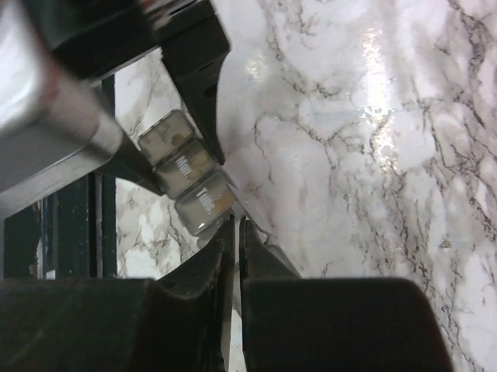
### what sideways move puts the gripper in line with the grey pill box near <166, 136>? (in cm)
5.0 centimeters left.

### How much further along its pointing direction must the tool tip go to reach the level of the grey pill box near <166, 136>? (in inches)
About 3.1 inches.

